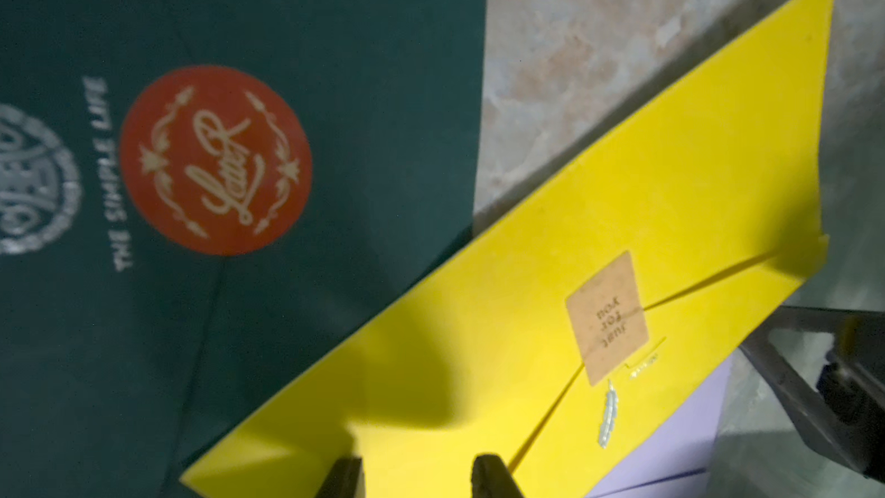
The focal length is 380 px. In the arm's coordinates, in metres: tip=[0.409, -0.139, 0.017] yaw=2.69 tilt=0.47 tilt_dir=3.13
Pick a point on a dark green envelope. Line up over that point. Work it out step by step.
Dark green envelope: pixel (211, 159)
Going straight down, the gripper lands at: (401, 439)
Offset right in the picture ≈ -0.037 m
Offset up in the picture ≈ 0.072 m
Picture right, in the arm's axes = (cos(yaw), sin(yaw)) = (cos(2.69), sin(2.69)) = (-0.900, 0.436)
Picture up, in the arm's axes = (-sin(yaw), cos(yaw)) = (-0.436, -0.900)
Move = offset right × picture right + offset up × picture up = -0.037 × (-0.900, 0.436) + 0.072 × (-0.436, -0.900) = (0.002, -0.081) m
New position = tip + move = (0.409, -0.139) + (0.002, -0.081) = (0.411, -0.220) m
Length of the move = √(0.002² + (-0.081)²) = 0.081 m
Lined up to begin with (within 0.02 m)? 0.081 ≥ 0.02, so no
